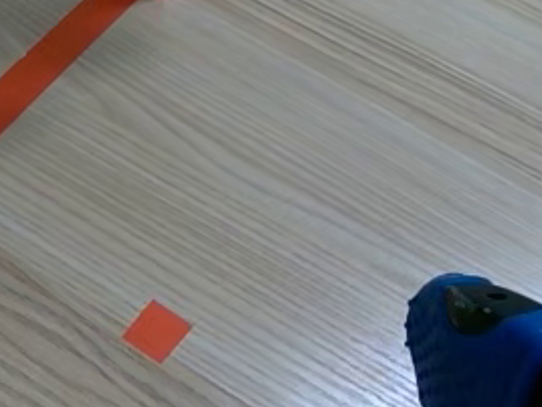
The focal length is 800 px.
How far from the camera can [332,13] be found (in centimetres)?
40.8

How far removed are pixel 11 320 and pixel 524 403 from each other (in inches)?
9.41

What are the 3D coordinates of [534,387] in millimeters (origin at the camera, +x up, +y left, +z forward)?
(-23, -32, 96)

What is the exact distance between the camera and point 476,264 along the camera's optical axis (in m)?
0.342

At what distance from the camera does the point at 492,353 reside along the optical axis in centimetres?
10.3

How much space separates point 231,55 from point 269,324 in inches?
5.46

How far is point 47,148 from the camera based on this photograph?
0.340 m

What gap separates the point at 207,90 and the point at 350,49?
0.251 feet

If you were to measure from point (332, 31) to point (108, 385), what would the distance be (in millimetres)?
209

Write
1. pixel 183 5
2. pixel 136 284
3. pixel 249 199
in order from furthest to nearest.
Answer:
pixel 183 5, pixel 249 199, pixel 136 284

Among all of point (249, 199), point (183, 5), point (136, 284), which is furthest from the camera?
point (183, 5)

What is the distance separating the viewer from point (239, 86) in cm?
37.4

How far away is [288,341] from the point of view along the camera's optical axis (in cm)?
31.0

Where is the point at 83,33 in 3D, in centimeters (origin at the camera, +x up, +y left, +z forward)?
(7.9, 8.8, 37.8)

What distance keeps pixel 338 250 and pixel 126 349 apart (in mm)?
99

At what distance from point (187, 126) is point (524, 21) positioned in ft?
0.626

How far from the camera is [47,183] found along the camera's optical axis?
1.087ft

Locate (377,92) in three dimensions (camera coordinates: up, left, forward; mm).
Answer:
(52, -50, 385)

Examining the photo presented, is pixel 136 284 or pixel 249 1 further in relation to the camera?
pixel 249 1

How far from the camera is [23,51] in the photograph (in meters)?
0.366

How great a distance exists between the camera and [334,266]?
1.086 ft
